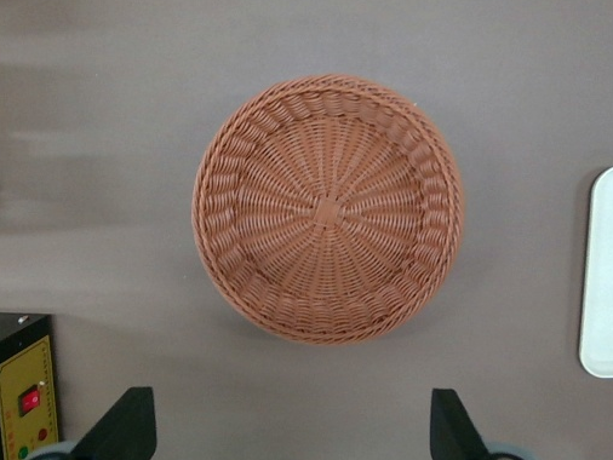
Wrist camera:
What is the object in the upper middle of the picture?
It is a woven wicker-style basket.

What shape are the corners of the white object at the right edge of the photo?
Rounded

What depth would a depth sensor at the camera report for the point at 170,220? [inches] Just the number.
22.6

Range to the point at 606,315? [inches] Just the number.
22.0

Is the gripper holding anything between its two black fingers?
No, nothing

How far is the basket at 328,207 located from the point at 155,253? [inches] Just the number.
8.7

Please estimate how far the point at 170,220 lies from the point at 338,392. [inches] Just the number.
11.9

